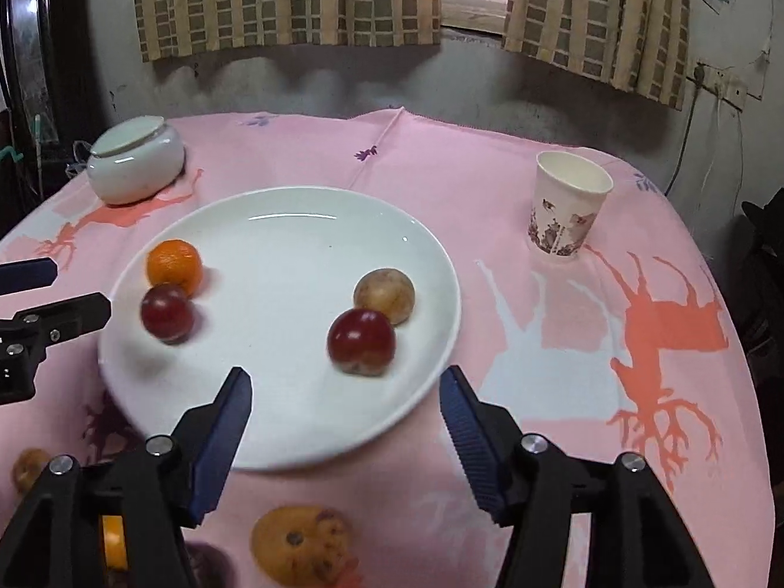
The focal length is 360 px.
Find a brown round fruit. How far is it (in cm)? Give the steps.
Pixel: (383, 291)
Endpoints: (360, 280), (414, 306)
Size in pixels = sqrt((414 - 360)^2 + (306 - 280)^2) = 60 px
Real size: about 3.9 cm
Depth = focal length * real size / size in pixels = 360 * 3.9 / 60 = 23.4 cm
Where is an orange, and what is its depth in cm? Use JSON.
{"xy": [174, 261], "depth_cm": 24.4}
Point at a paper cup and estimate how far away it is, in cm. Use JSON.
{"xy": [573, 187], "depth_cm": 22.9}
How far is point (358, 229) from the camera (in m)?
0.308
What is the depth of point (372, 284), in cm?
23.4
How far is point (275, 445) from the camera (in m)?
0.183
